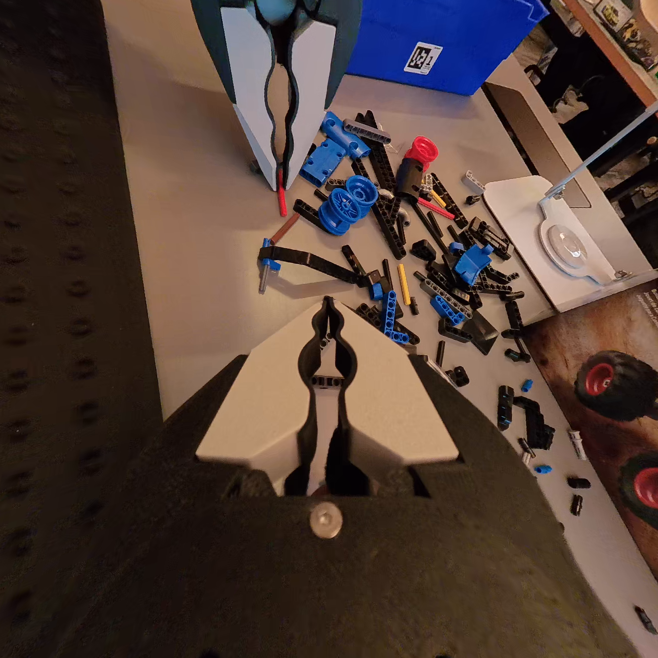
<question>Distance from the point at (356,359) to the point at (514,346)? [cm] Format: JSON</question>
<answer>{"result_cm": 24.7}</answer>
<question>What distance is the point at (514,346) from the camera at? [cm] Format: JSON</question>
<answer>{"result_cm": 27.0}</answer>
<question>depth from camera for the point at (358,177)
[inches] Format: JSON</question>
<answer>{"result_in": 9.6}</answer>
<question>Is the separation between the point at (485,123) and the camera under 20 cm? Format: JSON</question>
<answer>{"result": false}</answer>
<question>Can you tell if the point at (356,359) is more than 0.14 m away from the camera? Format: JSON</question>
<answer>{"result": false}</answer>
